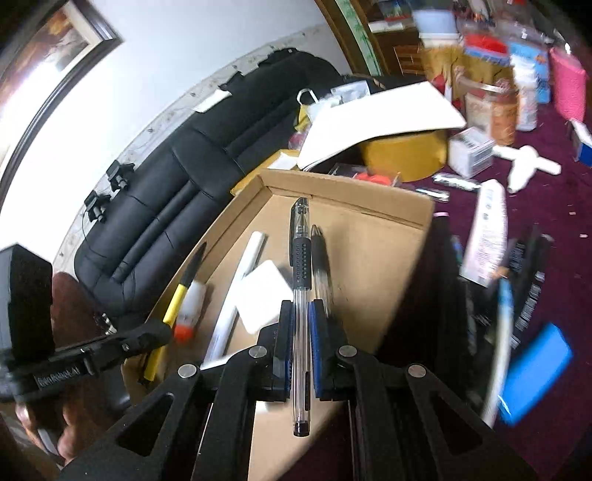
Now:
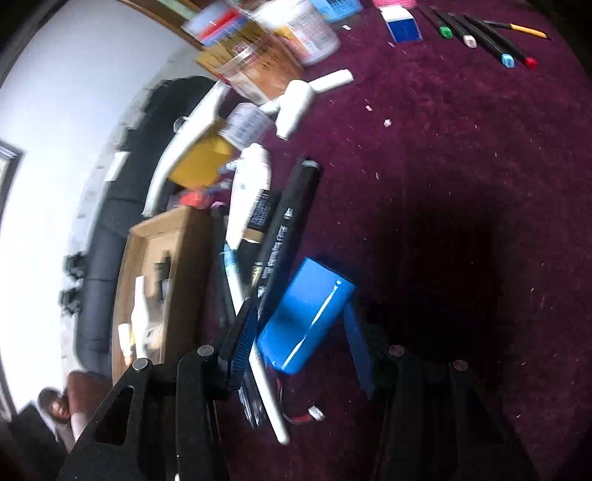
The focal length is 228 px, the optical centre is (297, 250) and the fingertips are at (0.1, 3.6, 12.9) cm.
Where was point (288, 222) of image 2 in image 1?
[539, 284]
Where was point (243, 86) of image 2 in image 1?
[478, 113]
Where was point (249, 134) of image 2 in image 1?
[479, 163]
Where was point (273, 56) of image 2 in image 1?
[515, 109]
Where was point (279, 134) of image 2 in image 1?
[511, 186]
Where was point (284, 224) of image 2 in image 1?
[536, 284]
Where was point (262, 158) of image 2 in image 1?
[501, 199]
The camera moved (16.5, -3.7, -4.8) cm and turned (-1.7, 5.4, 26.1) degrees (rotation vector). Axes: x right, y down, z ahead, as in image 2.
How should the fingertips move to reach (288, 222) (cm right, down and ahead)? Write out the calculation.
Match in image 1: (539, 284)
Lens distortion: too large to triangulate
Depth by eye ≈ 15.3 cm
Right of the camera = (x − centre x) × depth ÷ focal length = (288 − 297) × 15.3 ÷ 228 = -0.6 cm
Down from the camera = (y − centre y) × depth ÷ focal length = (222 − 250) × 15.3 ÷ 228 = -1.9 cm
Offset = (right, down, depth) − fingertips = (-0.6, -1.9, 15.3) − (0.1, 3.6, 12.9) = (-0.7, -5.5, 2.4) cm
Between the fingers? no
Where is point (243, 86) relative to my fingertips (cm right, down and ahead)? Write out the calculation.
Match in image 1: (478, 113)
Lens distortion: too large to triangulate
Depth by eye ≈ 21.4 cm
Right of the camera ≈ -6.4 cm
Down from the camera ≈ -19.4 cm
Offset = (right, down, depth) − fingertips = (-6.4, -19.4, 21.4) − (0.1, 3.6, 12.9) = (-6.5, -23.0, 8.5) cm
Between the fingers? no
